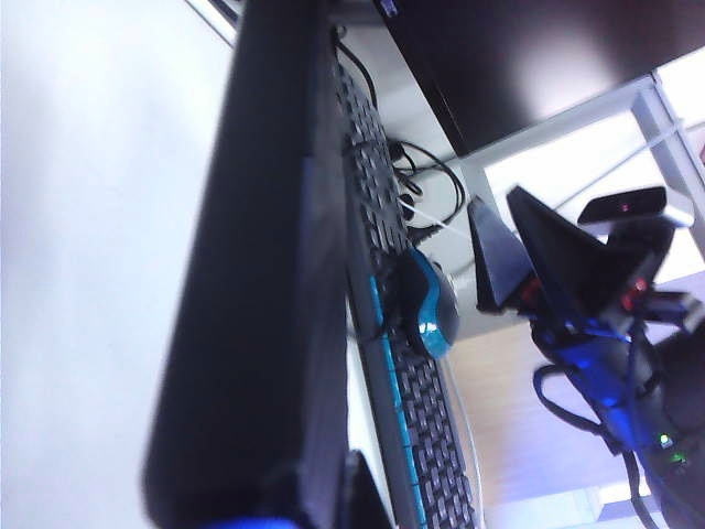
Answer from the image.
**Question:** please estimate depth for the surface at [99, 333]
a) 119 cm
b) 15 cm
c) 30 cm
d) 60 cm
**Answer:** b)

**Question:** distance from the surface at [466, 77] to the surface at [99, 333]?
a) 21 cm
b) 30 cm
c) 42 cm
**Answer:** c)

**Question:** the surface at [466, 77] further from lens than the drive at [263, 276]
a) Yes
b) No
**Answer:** a)

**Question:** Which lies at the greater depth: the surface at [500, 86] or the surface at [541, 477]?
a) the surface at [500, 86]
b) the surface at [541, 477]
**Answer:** b)

